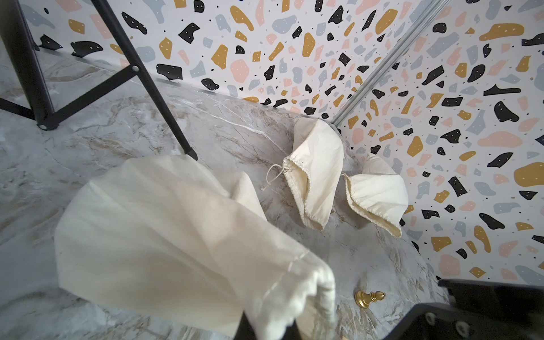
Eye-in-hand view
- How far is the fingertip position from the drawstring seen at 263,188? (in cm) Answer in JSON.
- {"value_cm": 31.2}
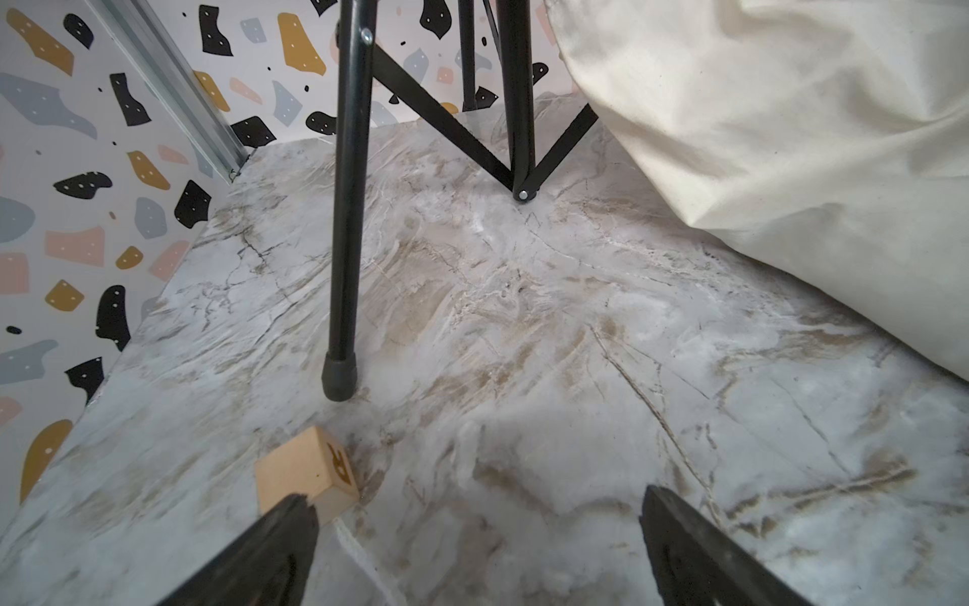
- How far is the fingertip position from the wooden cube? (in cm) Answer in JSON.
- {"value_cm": 8.5}
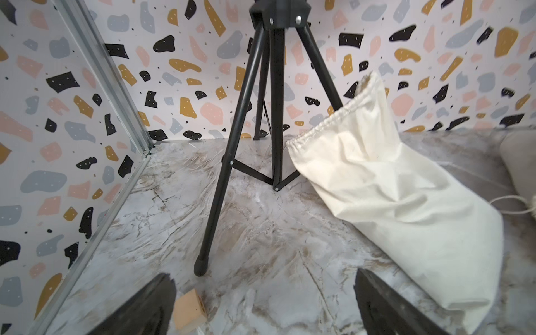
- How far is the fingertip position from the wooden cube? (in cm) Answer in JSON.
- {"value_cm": 17.2}
